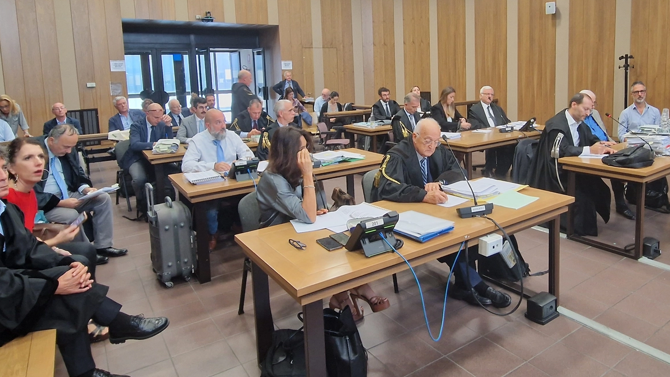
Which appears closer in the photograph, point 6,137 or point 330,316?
point 330,316

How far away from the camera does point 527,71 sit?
8951mm

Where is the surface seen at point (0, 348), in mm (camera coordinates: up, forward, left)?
(-591, 1962, 1234)

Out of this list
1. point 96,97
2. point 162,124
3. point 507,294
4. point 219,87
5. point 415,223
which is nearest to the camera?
point 415,223

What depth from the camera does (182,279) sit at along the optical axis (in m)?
3.64

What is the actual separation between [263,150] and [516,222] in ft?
9.08

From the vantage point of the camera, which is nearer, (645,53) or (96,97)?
(645,53)

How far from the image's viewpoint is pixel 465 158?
196 inches

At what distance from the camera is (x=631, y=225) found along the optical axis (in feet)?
13.8

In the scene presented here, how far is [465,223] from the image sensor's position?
2354mm

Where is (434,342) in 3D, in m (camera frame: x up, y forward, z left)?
(-0.81, 2.61, -0.52)

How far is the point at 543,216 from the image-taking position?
2.59 m

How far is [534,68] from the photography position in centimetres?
885

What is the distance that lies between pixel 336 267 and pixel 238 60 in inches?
384

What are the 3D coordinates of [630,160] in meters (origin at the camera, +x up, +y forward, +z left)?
(0.20, 3.43, -2.11)

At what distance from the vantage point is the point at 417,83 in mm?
11018

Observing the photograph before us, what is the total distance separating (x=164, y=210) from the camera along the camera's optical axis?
3433 mm

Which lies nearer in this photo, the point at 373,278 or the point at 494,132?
the point at 373,278

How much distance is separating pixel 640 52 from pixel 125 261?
25.0 feet

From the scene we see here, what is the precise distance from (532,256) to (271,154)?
216cm

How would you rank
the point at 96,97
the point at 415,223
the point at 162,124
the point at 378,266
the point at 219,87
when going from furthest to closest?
the point at 219,87, the point at 96,97, the point at 162,124, the point at 415,223, the point at 378,266

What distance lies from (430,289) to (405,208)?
824 millimetres

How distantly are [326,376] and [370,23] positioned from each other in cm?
1032
